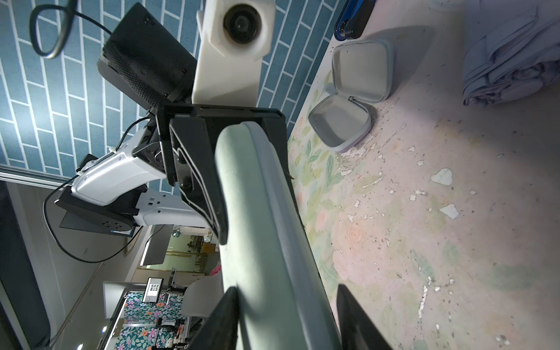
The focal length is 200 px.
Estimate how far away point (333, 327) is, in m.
0.073
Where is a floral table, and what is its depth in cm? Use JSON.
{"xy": [454, 211], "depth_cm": 19.9}
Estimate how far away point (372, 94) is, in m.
0.343
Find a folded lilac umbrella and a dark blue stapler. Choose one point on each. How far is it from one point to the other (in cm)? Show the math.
Folded lilac umbrella: pixel (509, 66), depth ≈ 15.5 cm
Dark blue stapler: pixel (351, 18), depth ≈ 41.4 cm
Difference across the image ≈ 23.7 cm
Depth difference = 41.4 − 15.5 = 25.9 cm
Total distance = √(difference across the image² + depth difference²) = √(23.7² + 25.9²) = 35.1 cm
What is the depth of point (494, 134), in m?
0.184
